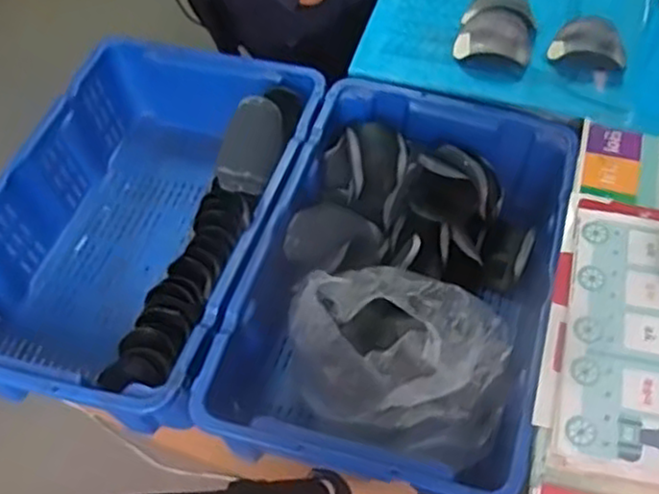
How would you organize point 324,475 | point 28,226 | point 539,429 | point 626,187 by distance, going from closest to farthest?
point 324,475
point 539,429
point 626,187
point 28,226

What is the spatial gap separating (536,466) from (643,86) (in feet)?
2.474

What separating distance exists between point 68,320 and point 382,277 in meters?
0.550

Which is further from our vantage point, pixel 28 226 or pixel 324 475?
pixel 28 226

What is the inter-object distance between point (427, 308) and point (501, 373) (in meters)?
0.151

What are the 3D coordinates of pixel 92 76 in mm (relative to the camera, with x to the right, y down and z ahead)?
(-420, -302, 1372)

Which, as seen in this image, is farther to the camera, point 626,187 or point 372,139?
point 372,139

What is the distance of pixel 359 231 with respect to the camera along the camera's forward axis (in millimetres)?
1157

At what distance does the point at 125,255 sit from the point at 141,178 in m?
0.165

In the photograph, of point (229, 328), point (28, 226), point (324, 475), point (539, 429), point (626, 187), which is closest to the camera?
point (324, 475)

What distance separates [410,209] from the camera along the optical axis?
1.197 meters

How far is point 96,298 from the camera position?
4.211ft

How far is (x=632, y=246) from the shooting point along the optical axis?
1031mm

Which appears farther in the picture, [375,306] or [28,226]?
[28,226]

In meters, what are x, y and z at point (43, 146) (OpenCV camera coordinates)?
(-0.468, -0.162, 1.263)

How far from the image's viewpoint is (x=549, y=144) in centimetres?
121.0

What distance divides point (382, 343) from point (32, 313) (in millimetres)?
610

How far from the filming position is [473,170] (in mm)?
1173

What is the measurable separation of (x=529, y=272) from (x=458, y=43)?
0.454 metres

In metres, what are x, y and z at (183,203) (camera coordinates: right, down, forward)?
(-0.267, -0.078, 1.378)

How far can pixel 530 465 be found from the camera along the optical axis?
86.6cm

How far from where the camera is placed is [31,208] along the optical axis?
49.90 inches

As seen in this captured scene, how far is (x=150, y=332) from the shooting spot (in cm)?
102.5
